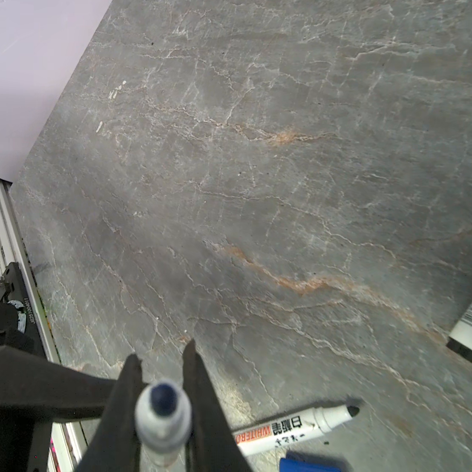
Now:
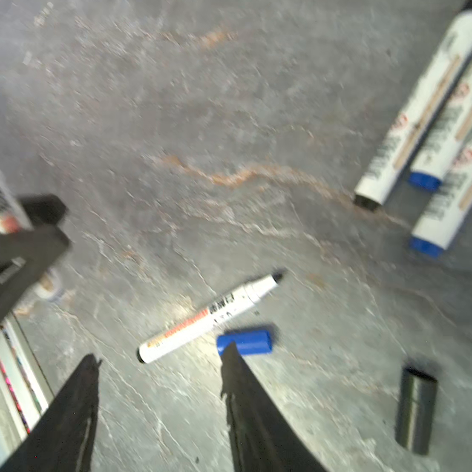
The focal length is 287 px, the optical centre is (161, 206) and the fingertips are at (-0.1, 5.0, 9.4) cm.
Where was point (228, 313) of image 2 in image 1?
[294, 437]
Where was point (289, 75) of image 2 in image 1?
[368, 188]
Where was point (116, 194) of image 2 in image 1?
[175, 273]
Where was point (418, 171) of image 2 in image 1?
out of view
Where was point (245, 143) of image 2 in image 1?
[316, 249]
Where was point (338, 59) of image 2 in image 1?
[425, 180]
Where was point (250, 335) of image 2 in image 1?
[319, 469]
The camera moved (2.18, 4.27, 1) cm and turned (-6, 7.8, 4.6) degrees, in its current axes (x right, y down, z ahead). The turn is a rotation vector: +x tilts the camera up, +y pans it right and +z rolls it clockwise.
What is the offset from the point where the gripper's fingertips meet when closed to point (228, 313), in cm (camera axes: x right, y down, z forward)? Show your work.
In image 1: (294, 437)
Lens distortion: small, but non-square pixels can throw off triangulation
Estimated depth ≈ 19.2 cm
Right of the camera ≈ 4.5 cm
Down from the camera ≈ 6.7 cm
From the fingertips = (right, down, depth) − fingertips = (4.5, 6.7, 19.2) − (-0.1, 5.0, 9.4) = (4.6, 1.7, 9.8) cm
Would closing now pinch that exact spot? no
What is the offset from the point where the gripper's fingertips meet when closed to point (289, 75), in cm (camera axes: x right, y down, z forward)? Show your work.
In image 1: (368, 188)
Lens distortion: small, but non-square pixels can throw off triangulation
Estimated depth ≈ 20.0 cm
Right of the camera ≈ 8.9 cm
Down from the camera ≈ -8.6 cm
From the fingertips = (right, down, depth) − fingertips = (8.9, -8.6, 20.0) − (-0.1, 5.0, 9.4) = (9.0, -13.6, 10.6) cm
Would closing now pinch that exact spot? no
